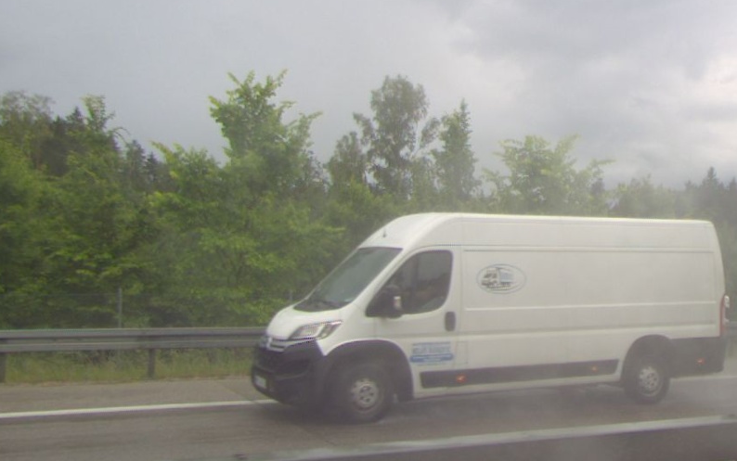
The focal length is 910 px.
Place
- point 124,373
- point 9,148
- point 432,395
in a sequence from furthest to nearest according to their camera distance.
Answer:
point 9,148
point 124,373
point 432,395

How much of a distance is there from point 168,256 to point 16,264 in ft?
8.36

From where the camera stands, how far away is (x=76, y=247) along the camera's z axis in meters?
17.8

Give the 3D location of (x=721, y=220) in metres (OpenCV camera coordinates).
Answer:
(5.05, -0.15, 12.49)

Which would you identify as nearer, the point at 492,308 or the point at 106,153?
the point at 492,308

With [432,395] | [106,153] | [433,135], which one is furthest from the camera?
[433,135]

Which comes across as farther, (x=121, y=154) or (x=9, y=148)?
(x=121, y=154)

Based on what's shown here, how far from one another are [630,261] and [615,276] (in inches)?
13.0

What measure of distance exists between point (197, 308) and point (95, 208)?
2596 mm

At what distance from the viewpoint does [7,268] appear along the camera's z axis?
17727 millimetres

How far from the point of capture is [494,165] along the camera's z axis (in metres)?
21.0

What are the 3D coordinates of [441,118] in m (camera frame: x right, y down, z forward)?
(1.72, -2.48, 21.19)

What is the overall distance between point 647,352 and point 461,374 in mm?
2740

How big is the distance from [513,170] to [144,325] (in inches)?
389

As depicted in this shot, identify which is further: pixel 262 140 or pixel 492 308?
pixel 262 140

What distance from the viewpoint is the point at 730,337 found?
40.4 feet

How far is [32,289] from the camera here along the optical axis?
18003 millimetres

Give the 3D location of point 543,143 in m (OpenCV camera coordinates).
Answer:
(4.06, -1.96, 20.96)

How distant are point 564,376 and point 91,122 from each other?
441 inches

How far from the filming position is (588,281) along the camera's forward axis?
11.6m

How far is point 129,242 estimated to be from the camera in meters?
18.5

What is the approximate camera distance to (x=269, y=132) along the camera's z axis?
18933mm

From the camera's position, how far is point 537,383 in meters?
11.4
